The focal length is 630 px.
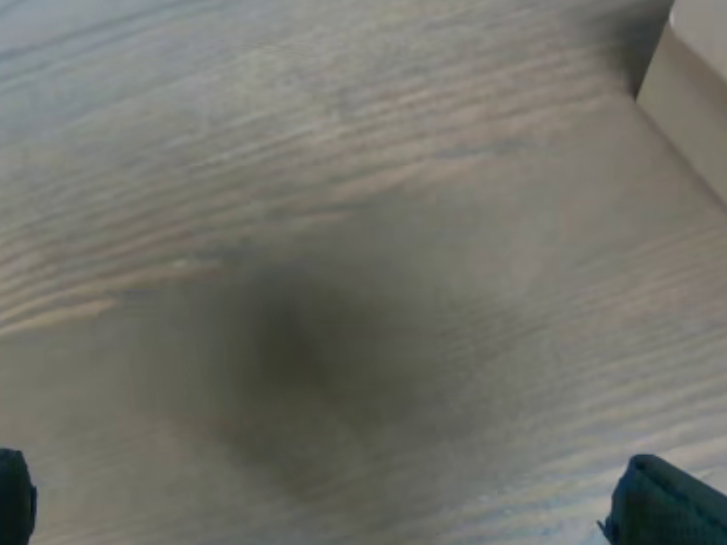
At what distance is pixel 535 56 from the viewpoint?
377 mm

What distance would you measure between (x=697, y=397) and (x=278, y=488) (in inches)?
7.58

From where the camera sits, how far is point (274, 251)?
1.125ft

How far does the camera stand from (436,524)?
0.278 meters

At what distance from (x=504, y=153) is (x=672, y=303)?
0.376 feet

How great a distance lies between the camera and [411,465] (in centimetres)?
28.9

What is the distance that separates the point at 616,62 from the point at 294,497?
0.972 ft

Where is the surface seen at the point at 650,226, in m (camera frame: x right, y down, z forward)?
(0.143, -0.023, 0.324)

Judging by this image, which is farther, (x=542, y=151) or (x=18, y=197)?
(x=18, y=197)

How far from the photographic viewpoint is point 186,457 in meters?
0.302

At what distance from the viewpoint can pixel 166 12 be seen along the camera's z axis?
0.432 m

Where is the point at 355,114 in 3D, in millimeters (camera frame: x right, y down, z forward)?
(-5, -95, 375)

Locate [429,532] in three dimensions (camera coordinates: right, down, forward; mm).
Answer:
(28, 114, 277)

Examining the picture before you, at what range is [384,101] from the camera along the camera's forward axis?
37.7 centimetres

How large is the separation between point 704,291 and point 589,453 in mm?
97

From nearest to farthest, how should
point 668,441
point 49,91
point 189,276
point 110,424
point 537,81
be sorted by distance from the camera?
1. point 668,441
2. point 110,424
3. point 189,276
4. point 537,81
5. point 49,91

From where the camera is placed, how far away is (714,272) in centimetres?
31.1

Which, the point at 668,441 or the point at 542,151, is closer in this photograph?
the point at 668,441

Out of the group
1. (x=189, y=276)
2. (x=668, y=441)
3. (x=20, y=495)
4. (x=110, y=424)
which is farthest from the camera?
(x=189, y=276)

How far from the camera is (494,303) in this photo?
0.317 meters

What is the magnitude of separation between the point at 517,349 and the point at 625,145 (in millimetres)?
130

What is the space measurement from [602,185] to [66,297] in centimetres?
30.1

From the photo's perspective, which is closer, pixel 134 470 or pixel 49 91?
pixel 134 470
